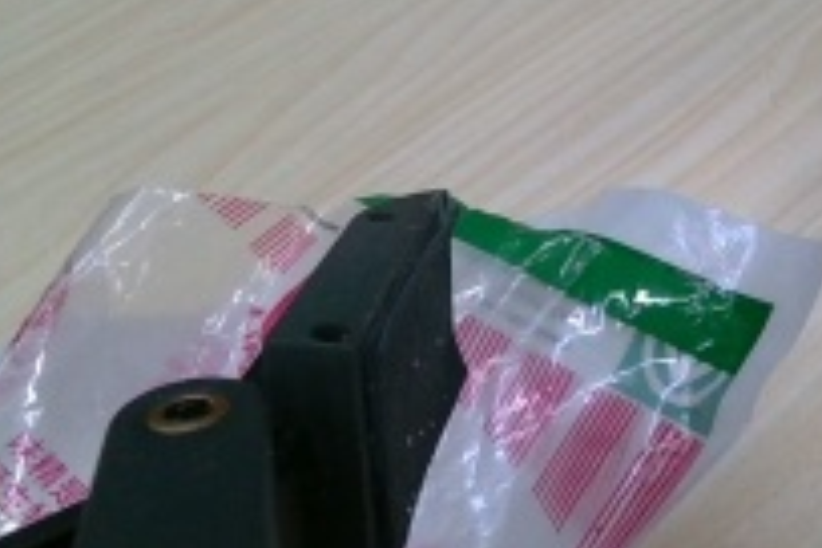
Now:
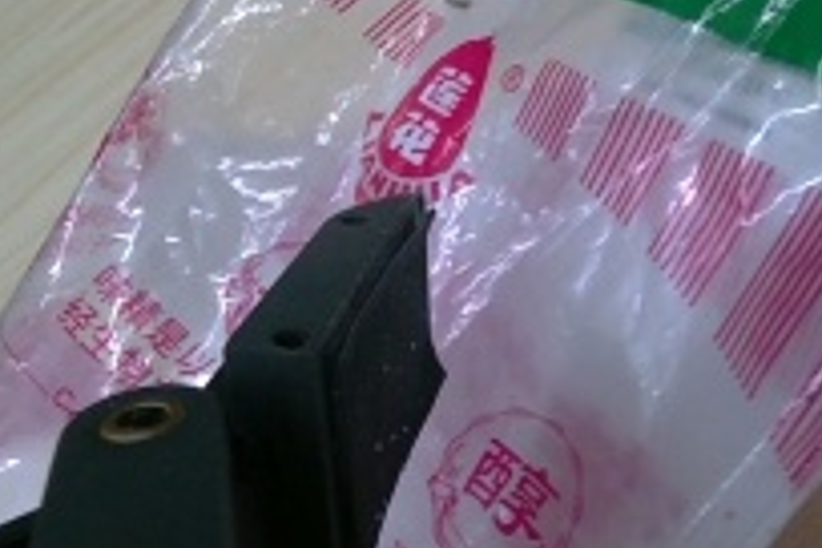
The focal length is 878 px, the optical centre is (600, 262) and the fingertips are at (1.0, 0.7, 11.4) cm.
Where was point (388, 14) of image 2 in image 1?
[269, 230]
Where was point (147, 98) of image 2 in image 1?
[65, 290]
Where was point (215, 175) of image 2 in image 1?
[120, 356]
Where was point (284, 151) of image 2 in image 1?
[179, 338]
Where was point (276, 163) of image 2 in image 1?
[172, 348]
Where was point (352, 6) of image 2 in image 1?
[243, 224]
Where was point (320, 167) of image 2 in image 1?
[209, 353]
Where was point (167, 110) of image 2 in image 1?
[80, 301]
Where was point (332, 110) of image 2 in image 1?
[221, 307]
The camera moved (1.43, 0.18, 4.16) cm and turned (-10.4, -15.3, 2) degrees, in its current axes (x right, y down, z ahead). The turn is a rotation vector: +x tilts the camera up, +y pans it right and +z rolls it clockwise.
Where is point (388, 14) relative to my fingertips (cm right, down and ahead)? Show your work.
Match in image 1: (269, 230)
Lens distortion: small
With the camera's turn undone = (269, 230) rotated by (10.4, 15.3, -2) degrees = (510, 81)
Disparity in x = 510 − 388 = 122 px
Pixels from centre = 510 − 600 = -90 px
Depth = (focal length × move right − pixels from centre × move ahead) / disparity = (878 × 1.43 − (-90) × 4.16) / 122 = (1255.54 − (-374.4)) / 122 = 1629.94 / 122 = 13.4 cm
Right of the camera = (x − centre x) × depth / focal length = (388 − 600) × 13.4 / 878 = -3.2 cm
Down from the camera = (y − centre y) × depth / focal length = (14 − 262) × 13.4 / 878 = -3.8 cm
Offset = (right, down, depth) − fingertips = (-3.2, -3.8, 13.4) − (1.0, 0.7, 11.4) = (-4.2, -4.5, 2.0) cm
Between the fingers? no
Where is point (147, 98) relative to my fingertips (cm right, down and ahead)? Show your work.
Match in image 1: (65, 290)
Lens distortion: small
With the camera's turn undone = (65, 290) rotated by (10.4, 15.3, -2) degrees = (343, 148)
Disparity in x = 343 − 147 = 196 px
Pixels from centre = 343 − 600 = -257 px
Depth = (focal length × move right − pixels from centre × move ahead) / disparity = (878 × 1.43 − (-257) × 4.16) / 196 = (1255.54 − (-1069.12)) / 196 = 2324.66 / 196 = 11.9 cm
Right of the camera = (x − centre x) × depth / focal length = (147 − 600) × 11.9 / 878 = -6.1 cm
Down from the camera = (y − centre y) × depth / focal length = (98 − 262) × 11.9 / 878 = -2.2 cm
Offset = (right, down, depth) − fingertips = (-6.1, -2.2, 11.9) − (1.0, 0.7, 11.4) = (-7.1, -2.9, 0.5) cm
Between the fingers? no
